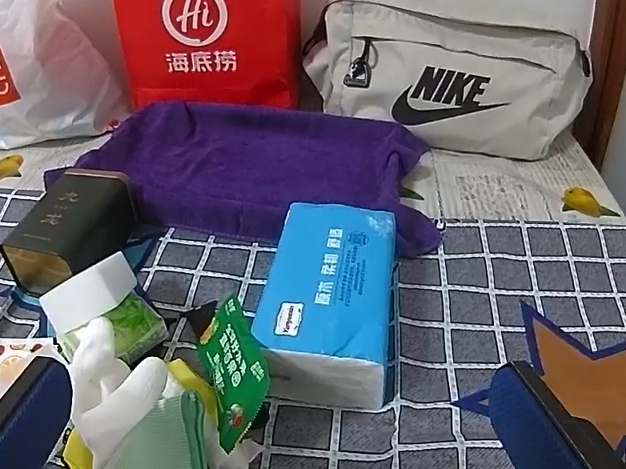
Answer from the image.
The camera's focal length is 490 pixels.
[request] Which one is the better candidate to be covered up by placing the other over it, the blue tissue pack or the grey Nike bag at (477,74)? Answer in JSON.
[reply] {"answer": "the blue tissue pack"}
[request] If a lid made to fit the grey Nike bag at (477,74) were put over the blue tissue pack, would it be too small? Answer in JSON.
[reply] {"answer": "no"}
